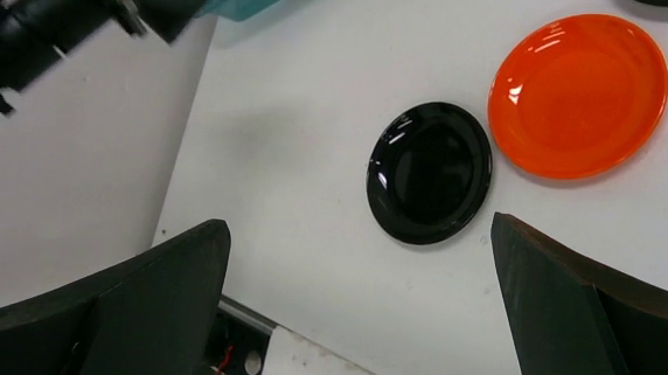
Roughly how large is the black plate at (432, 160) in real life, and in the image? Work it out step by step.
Real size ≈ 14.8 cm
Opposite edges: (429, 103), (429, 243)
Size in pixels = 243 - 103 = 140 px
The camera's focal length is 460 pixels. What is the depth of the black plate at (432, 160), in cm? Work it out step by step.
Depth = focal length * real size / size in pixels = 460 * 14.8 / 140 = 48.6 cm
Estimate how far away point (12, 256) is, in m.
0.689
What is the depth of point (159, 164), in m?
0.849
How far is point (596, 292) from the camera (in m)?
0.082
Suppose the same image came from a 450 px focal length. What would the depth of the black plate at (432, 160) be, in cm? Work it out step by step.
Depth = focal length * real size / size in pixels = 450 * 14.8 / 140 = 47.6 cm
